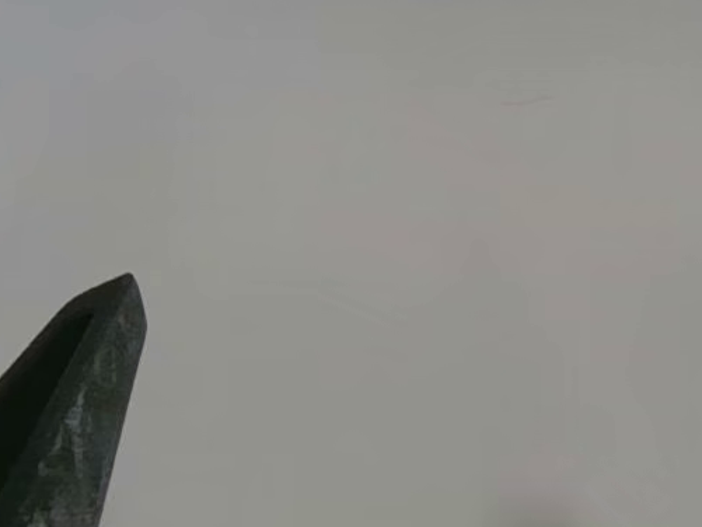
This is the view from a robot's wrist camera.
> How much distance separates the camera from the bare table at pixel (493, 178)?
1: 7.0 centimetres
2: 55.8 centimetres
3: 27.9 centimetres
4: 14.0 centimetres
3
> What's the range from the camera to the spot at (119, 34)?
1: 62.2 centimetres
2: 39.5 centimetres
2
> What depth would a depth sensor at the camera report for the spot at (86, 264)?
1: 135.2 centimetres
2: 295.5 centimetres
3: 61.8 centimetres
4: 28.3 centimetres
4
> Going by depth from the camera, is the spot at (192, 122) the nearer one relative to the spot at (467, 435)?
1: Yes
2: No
2
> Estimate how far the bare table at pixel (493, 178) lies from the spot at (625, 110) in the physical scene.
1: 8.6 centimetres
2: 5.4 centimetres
2
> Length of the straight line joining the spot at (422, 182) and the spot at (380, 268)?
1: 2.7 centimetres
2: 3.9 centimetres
2
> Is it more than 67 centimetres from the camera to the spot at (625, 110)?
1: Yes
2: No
2
